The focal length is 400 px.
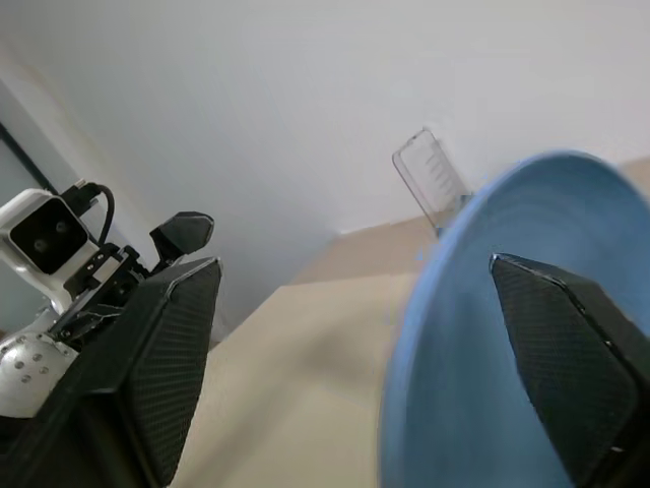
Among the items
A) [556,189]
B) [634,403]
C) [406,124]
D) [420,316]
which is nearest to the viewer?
[634,403]

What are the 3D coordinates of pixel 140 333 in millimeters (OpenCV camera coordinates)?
(-28, 14, 63)

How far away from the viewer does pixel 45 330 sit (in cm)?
30.0

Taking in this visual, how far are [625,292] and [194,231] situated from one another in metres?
0.232

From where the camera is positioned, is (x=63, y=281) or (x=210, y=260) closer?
(x=210, y=260)

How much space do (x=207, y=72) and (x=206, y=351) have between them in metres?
0.889

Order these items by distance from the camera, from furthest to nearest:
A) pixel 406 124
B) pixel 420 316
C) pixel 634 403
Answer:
pixel 406 124, pixel 420 316, pixel 634 403

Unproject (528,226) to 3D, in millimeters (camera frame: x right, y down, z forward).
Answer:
(68, -6, 131)

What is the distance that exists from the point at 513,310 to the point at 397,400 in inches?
1.34

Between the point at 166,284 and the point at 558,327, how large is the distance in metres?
0.073

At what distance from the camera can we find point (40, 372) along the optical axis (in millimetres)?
292

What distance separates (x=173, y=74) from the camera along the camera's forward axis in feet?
3.033

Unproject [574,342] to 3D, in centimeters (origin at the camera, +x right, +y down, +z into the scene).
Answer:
(4.4, 1.7, 7.0)

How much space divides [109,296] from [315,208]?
66.2cm

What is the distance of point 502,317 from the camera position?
0.110 m

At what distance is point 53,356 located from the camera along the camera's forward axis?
298 millimetres

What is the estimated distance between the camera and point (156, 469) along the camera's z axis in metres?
0.065

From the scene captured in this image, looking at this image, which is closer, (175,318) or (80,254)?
(175,318)

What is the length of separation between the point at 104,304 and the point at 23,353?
91 mm

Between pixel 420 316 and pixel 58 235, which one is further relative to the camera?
pixel 58 235

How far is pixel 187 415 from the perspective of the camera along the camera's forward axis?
7.7cm

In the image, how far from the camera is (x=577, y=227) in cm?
14.2

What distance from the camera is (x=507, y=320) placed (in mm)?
94
